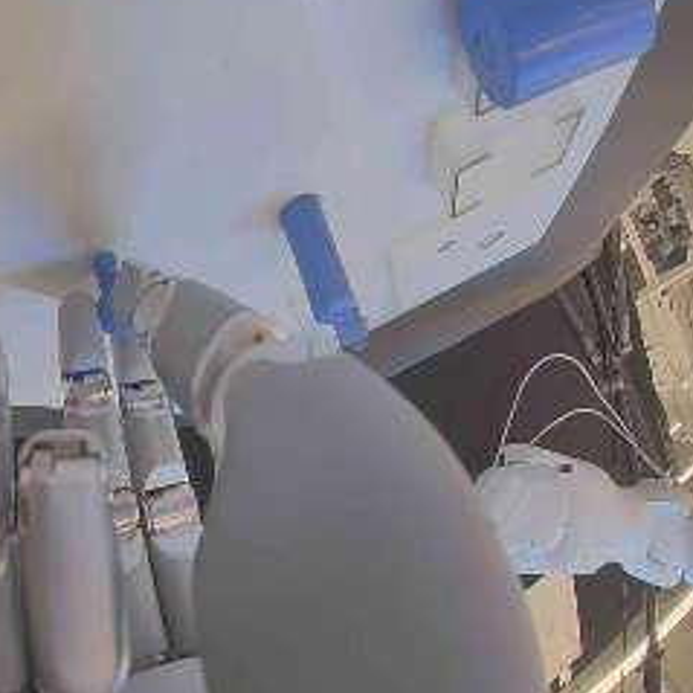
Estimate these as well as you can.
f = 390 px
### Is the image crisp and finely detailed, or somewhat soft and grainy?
Somewhat soft and grainy

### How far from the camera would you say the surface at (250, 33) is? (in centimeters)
Close to 9.1 centimeters.

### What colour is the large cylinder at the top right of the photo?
Blue

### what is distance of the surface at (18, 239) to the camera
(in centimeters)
Somewhere near 9.6 centimeters.

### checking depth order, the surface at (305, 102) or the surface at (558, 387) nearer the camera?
The surface at (305, 102) sits closer.

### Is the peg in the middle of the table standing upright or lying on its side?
Lying on its side

